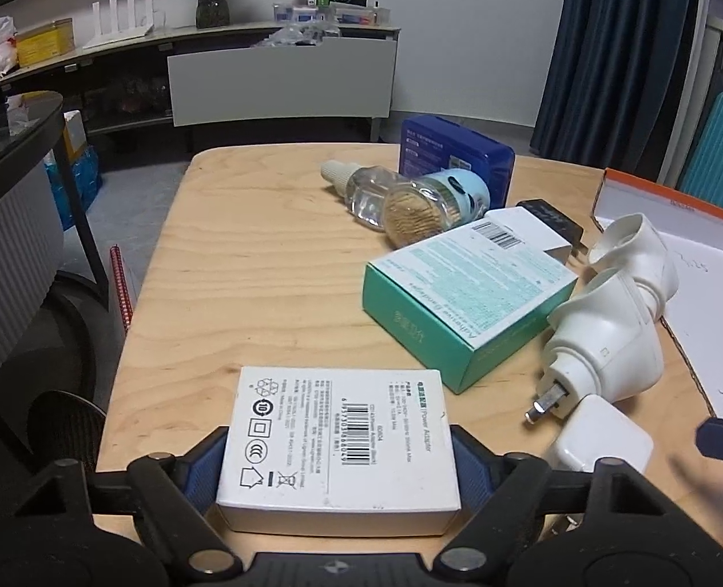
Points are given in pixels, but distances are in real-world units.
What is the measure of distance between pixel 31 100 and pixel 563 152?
156.8 cm

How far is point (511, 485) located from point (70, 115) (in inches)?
52.27

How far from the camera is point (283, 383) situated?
14.6 cm

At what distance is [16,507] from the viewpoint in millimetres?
58

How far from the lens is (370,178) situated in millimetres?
286

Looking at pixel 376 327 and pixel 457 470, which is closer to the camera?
pixel 457 470

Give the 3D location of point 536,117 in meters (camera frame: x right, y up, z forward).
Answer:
(0.783, 0.800, 1.686)

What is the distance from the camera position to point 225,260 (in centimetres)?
25.0

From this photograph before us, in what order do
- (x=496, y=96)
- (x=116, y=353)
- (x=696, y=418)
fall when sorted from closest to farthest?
(x=696, y=418) → (x=116, y=353) → (x=496, y=96)

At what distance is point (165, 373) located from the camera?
0.180 m

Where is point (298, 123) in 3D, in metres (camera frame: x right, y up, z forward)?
(-0.230, 0.645, 1.514)

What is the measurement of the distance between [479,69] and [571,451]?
1745 mm

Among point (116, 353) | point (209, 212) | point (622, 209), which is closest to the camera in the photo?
point (209, 212)

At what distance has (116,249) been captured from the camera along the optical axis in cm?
57.3

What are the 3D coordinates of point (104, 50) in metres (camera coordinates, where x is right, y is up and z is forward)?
(-0.709, 0.719, 0.909)

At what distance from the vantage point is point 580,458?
0.435ft

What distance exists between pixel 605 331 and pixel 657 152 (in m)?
1.354

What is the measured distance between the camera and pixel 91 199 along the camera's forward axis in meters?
1.054

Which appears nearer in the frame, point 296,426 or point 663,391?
point 296,426

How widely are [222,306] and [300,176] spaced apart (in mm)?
169

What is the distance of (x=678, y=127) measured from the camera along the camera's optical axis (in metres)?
1.072

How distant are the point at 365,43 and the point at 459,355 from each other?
1063 millimetres

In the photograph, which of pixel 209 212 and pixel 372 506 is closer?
pixel 372 506
